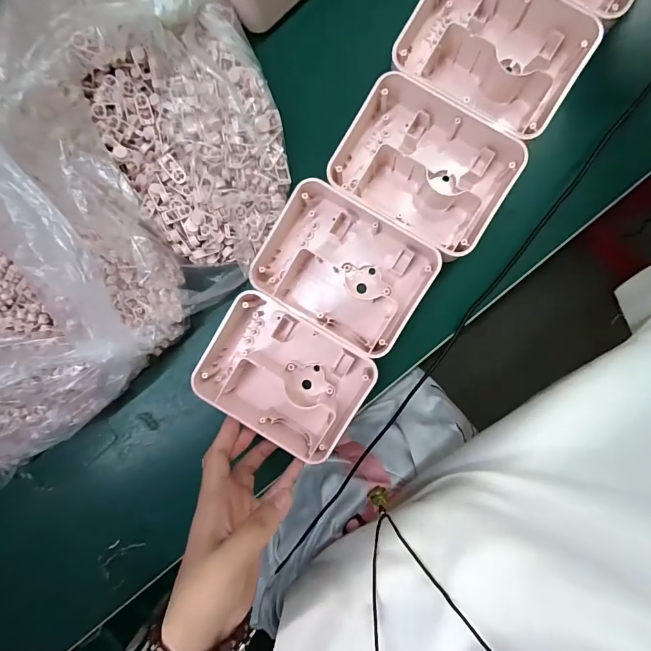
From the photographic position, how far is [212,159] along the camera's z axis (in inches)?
11.89

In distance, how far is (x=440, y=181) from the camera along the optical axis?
0.313 meters

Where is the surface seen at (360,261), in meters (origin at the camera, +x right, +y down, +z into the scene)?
(0.031, -0.055, 0.324)

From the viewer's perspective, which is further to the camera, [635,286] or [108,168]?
[108,168]

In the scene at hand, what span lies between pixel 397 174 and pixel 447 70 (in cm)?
9.3

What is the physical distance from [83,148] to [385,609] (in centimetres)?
40.4

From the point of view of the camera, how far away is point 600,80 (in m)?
0.328

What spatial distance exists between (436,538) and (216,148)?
32.4 centimetres

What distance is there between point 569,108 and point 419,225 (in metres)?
0.192

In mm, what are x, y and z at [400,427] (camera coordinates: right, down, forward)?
(89, 120, 441)

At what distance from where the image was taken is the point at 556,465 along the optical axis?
9.05 inches

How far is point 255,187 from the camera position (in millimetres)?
315

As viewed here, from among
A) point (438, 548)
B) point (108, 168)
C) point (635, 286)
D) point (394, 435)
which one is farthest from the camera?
point (394, 435)

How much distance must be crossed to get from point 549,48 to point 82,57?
0.377 metres

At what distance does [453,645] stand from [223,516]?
145 millimetres

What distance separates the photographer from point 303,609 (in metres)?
0.254

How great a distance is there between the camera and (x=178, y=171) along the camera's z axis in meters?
0.312

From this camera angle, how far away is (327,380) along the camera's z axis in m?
0.328

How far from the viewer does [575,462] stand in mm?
219

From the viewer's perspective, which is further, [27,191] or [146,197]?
[146,197]

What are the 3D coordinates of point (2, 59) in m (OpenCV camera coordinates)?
(-0.228, -0.189, 0.271)

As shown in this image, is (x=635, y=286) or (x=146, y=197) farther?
(x=146, y=197)

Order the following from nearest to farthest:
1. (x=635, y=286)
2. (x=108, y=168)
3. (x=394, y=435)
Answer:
(x=635, y=286)
(x=108, y=168)
(x=394, y=435)
